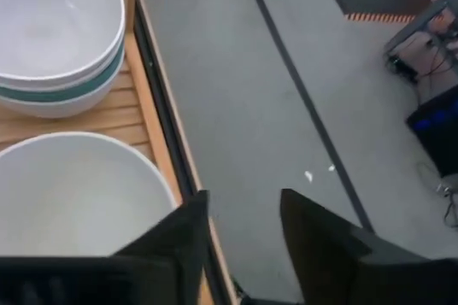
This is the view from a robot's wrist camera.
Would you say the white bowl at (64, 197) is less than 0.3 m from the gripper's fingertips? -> yes
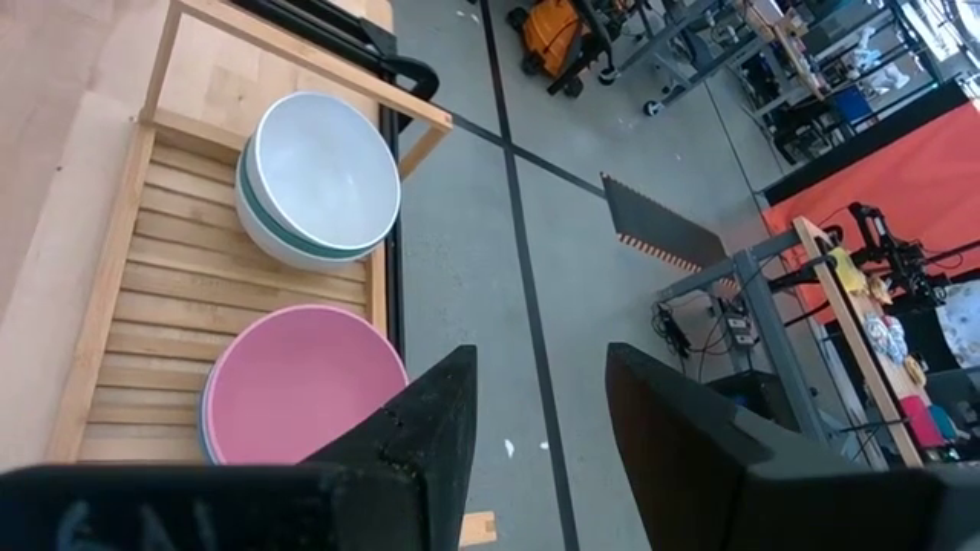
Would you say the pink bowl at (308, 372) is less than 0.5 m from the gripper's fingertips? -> yes
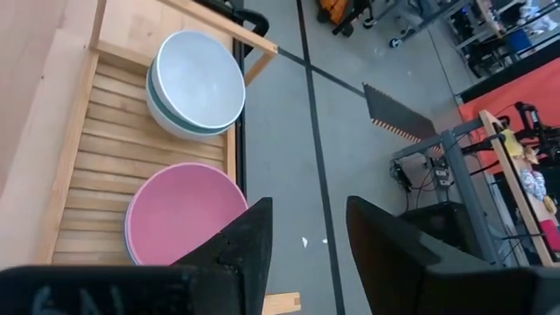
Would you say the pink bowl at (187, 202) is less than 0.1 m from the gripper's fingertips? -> no
